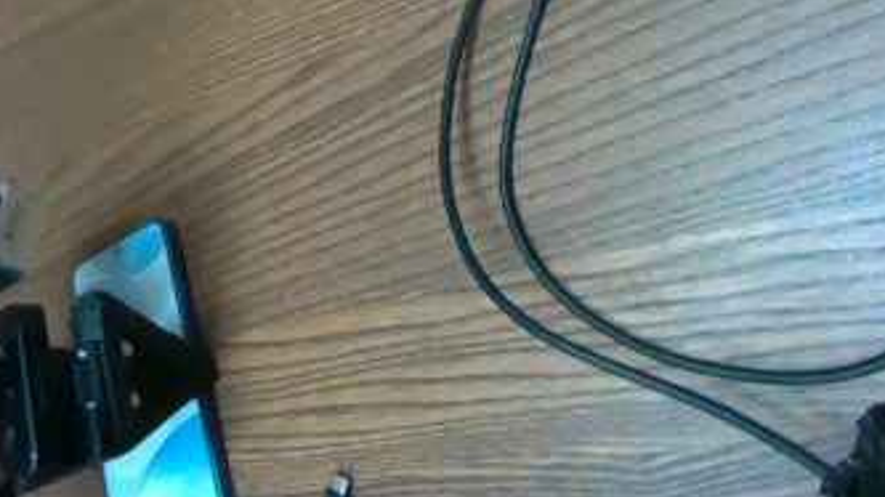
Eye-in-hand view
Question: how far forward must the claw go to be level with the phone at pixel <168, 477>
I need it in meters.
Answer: Roughly 0.23 meters ahead of the tips.

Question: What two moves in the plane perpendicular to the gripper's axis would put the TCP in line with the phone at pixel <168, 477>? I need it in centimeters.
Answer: It's 13 centimeters to the left and 24 centimeters down in the gripper's frame.

